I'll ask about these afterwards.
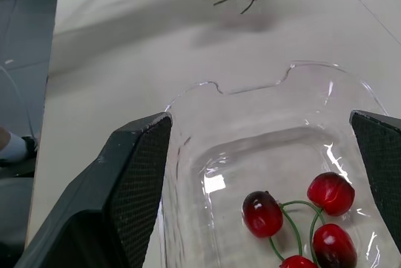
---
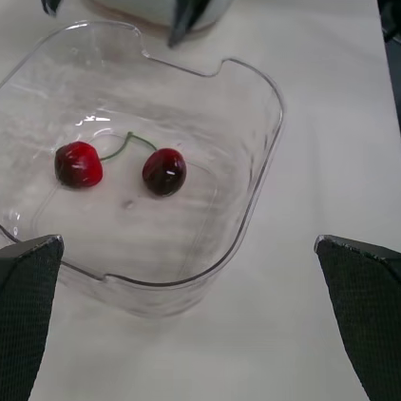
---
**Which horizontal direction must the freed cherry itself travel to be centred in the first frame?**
left

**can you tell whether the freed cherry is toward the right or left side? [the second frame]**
left

